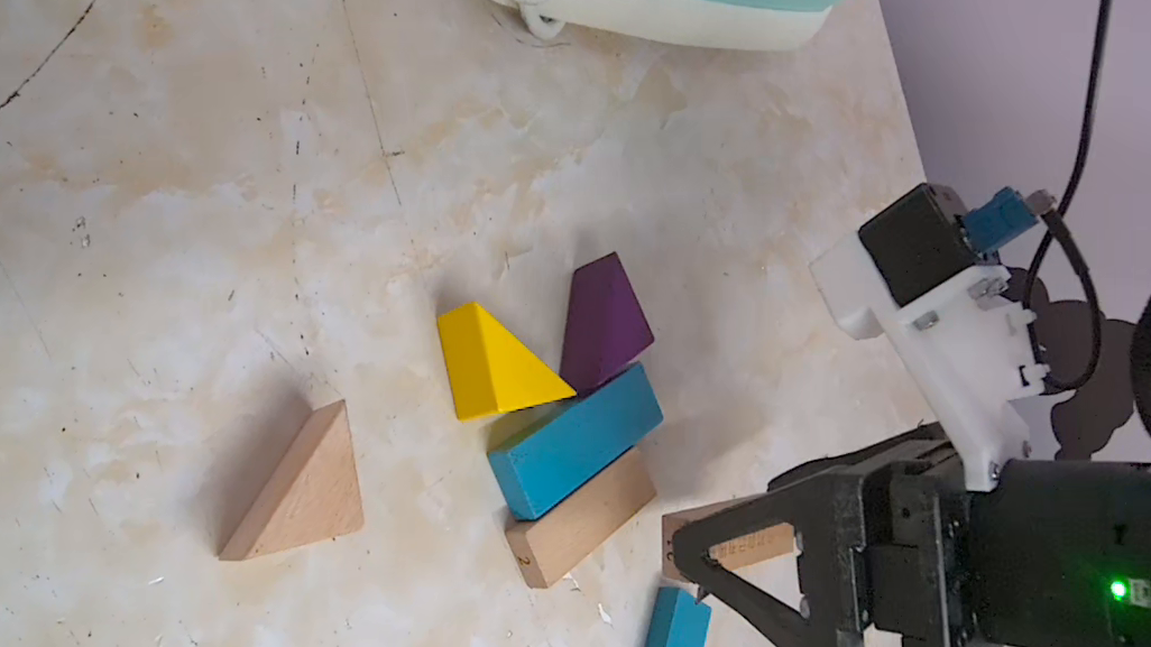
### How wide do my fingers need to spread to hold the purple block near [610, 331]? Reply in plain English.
roughly 1.4 inches

